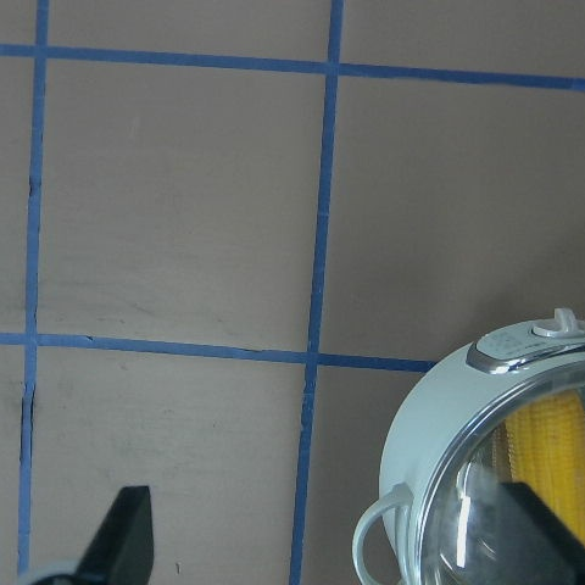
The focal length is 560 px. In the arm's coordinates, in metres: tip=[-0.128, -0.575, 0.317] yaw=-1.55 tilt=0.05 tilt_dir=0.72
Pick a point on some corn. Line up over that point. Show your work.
Corn: at (546, 432)
Spot straight below the gripper: (303, 339)
Gap right in the picture: about 0.162 m
Gap up in the picture: about -0.050 m
Picture right, in the arm's axes = (cos(yaw), sin(yaw)) = (cos(-1.55), sin(-1.55)) = (0.021, -1.000)
Picture up, in the arm's axes = (-sin(yaw), cos(yaw)) = (1.000, 0.021)
Move = gap right * picture right + gap up * picture up = 0.162 * (0.021, -1.000) + (-0.050) * (1.000, 0.021) = (-0.047, -0.163) m
New position = tip + move = (-0.128, -0.575) + (-0.047, -0.163) = (-0.175, -0.738) m
Distance to move = sqrt((-0.047)^2 + (-0.163)^2) = 0.170 m
Lined up before moving (within 0.02 m)? 0.170 >= 0.02, so no
